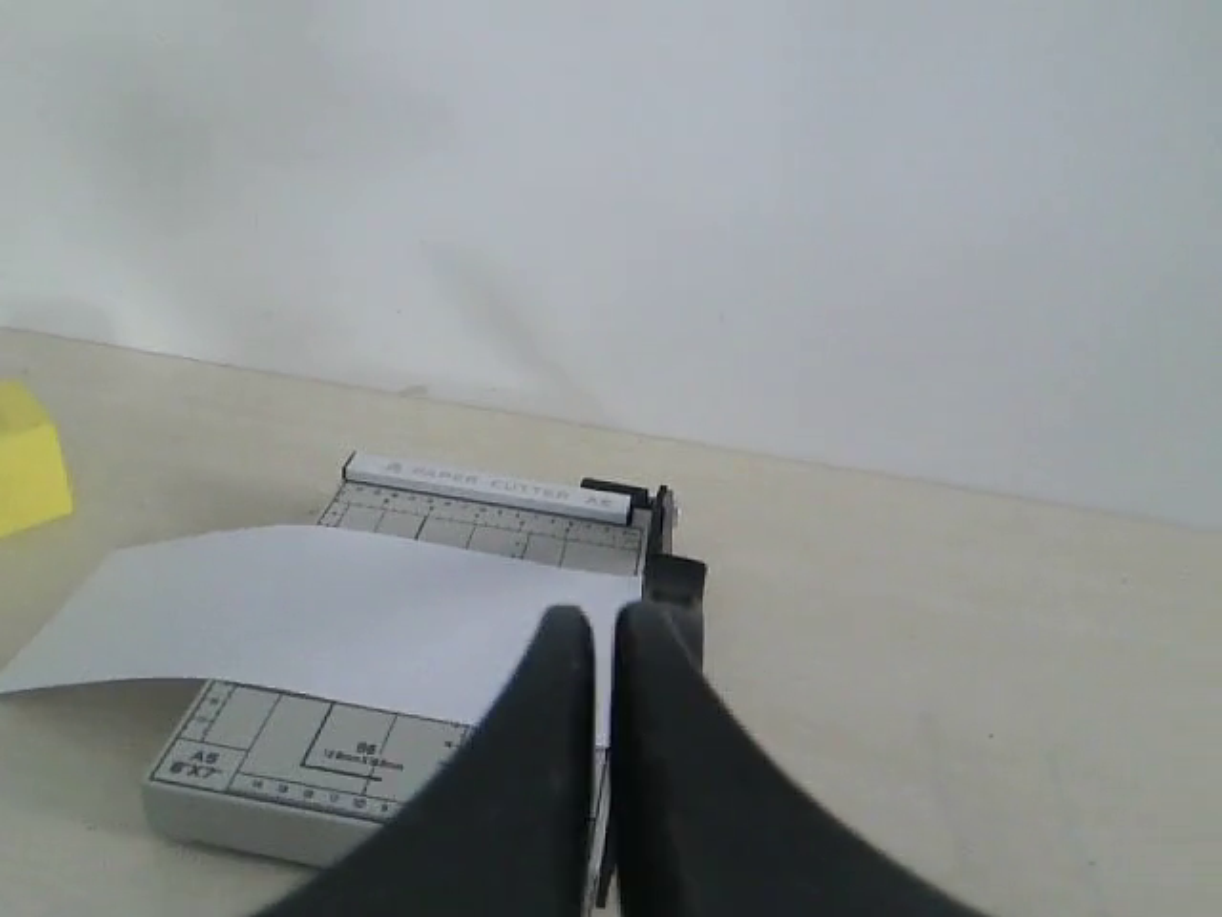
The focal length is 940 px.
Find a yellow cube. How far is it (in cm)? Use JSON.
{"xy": [35, 491], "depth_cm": 50.1}
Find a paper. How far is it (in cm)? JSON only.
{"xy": [367, 619], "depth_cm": 42.6}
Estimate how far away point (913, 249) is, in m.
0.544
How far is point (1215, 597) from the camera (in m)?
0.553
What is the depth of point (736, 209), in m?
0.548
